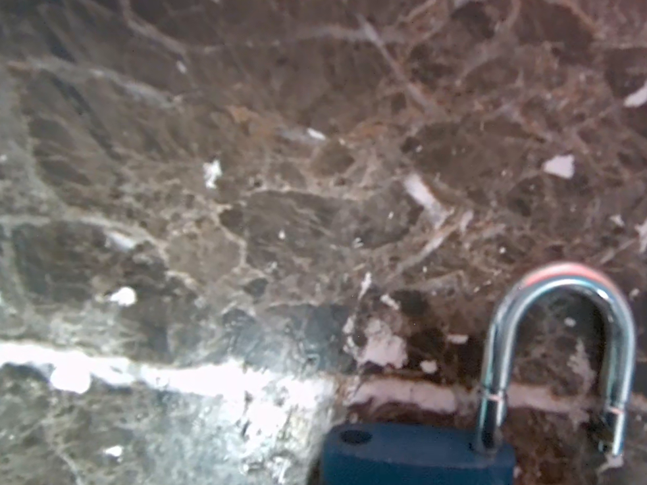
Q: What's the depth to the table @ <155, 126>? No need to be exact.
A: 4 in.
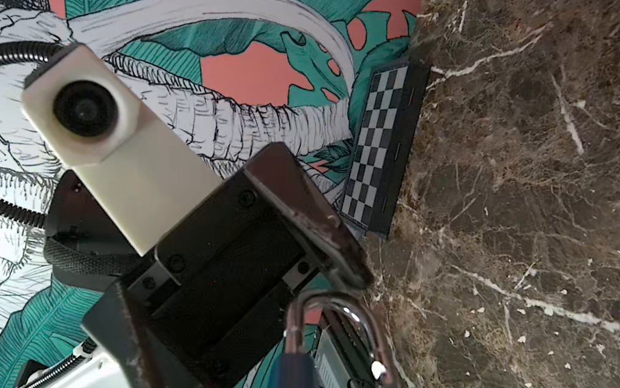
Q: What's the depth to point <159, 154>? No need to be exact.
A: 7 in.
